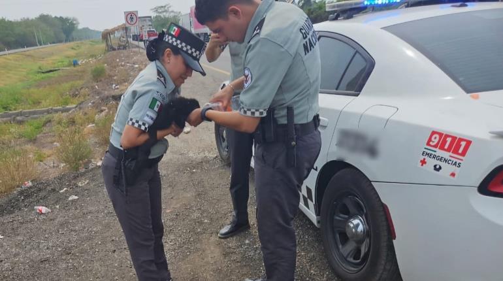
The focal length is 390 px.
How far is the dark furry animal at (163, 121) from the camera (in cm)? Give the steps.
Edge pixels: (188, 98), (147, 153)
Actual size ≈ 34.9 cm
Size in pixels = sqrt((188 - 147)^2 + (153 - 98)^2) = 69 px
Distance from the camera = focal length * actual size / size in pixels = 390 * 34.9 / 69 = 197.3 cm
